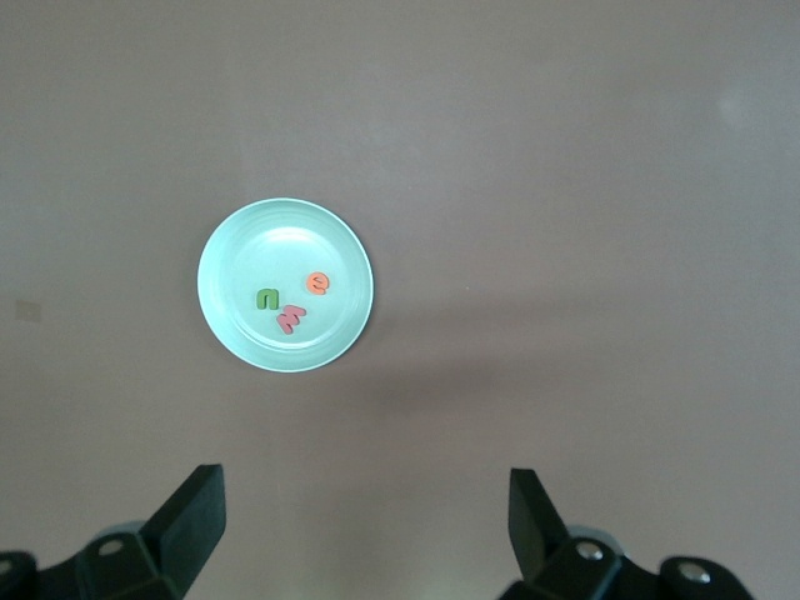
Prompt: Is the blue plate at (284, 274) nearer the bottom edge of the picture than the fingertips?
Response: no

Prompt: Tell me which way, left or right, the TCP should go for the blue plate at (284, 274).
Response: left

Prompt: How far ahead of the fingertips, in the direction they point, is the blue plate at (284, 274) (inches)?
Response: 16.2

